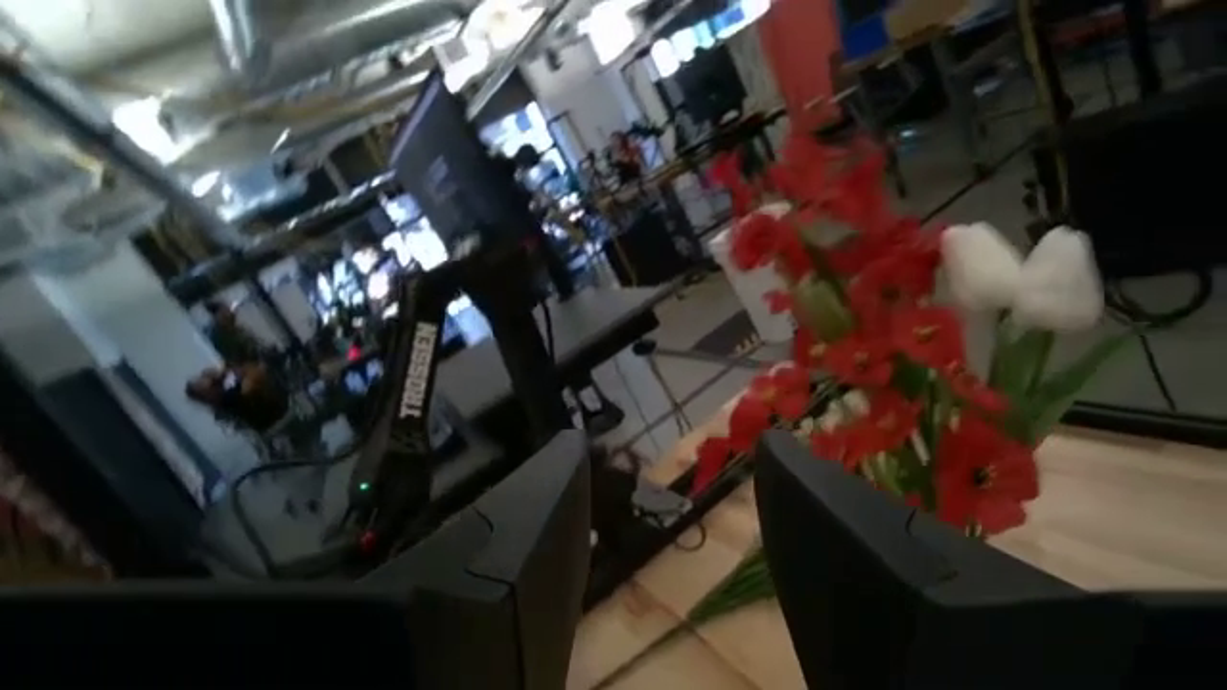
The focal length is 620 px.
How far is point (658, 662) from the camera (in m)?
0.57
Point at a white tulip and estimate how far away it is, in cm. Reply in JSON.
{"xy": [1059, 305], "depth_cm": 26.2}
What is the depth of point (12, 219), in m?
3.91
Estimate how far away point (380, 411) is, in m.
0.57
